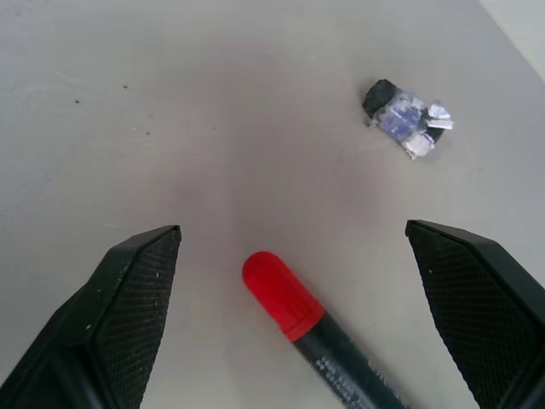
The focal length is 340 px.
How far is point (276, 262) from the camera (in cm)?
12.9
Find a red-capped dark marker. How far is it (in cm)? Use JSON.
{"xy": [354, 379], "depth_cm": 12.5}
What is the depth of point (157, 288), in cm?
8.0
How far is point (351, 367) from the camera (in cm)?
12.5
